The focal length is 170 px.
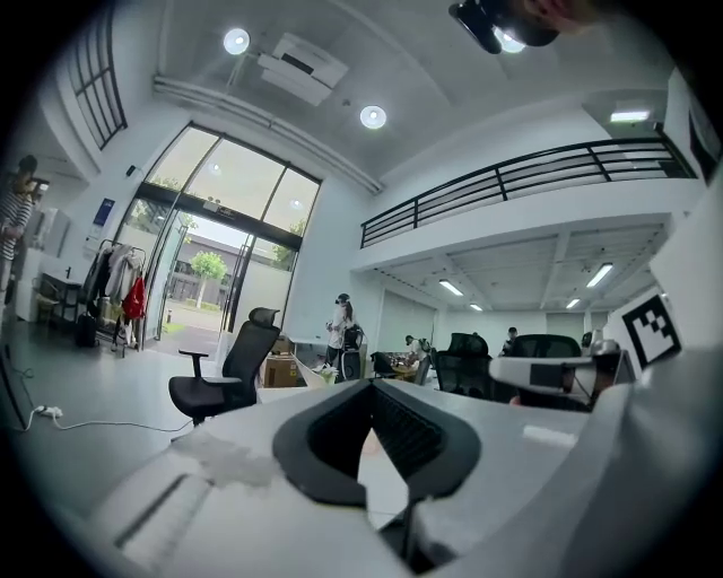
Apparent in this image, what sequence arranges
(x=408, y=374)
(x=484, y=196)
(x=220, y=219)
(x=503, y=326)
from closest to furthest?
1. (x=484, y=196)
2. (x=220, y=219)
3. (x=408, y=374)
4. (x=503, y=326)

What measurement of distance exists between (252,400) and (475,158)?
416.6cm

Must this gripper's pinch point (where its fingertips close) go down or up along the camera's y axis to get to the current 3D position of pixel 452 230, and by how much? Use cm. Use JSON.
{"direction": "up", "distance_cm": 90.7}

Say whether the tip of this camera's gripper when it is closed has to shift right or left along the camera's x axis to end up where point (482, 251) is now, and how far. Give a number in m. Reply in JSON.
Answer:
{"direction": "right", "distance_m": 1.874}

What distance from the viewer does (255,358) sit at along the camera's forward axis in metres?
1.05

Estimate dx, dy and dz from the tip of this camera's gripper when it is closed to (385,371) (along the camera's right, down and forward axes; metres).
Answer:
(0.427, 1.696, 3.493)

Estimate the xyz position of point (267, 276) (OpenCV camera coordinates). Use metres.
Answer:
(-1.884, -0.343, 2.962)

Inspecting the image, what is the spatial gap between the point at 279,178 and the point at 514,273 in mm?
5310

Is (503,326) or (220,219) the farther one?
(503,326)

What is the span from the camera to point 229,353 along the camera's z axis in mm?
1153

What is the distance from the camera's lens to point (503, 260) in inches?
97.66

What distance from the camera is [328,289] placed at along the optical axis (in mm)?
3445

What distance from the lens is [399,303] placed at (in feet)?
15.72

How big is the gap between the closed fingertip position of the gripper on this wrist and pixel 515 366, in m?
0.14

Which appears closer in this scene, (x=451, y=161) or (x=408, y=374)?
(x=451, y=161)

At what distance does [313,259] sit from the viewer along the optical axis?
3.30 meters

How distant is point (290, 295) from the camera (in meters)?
3.04

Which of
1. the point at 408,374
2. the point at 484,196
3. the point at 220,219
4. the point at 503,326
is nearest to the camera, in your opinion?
the point at 484,196

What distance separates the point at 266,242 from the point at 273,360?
2.22 metres

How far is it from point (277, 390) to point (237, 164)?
4.17 metres

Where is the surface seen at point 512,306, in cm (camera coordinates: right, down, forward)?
(441.8, 37.8, 422.8)

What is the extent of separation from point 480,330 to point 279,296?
5.74 metres

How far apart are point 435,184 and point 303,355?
3.84 meters

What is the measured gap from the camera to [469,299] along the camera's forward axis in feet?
15.59

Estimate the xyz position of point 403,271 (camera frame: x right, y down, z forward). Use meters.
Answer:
(0.904, -0.543, 4.020)

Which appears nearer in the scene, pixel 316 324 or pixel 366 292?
pixel 316 324

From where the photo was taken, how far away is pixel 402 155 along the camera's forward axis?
127.02 inches
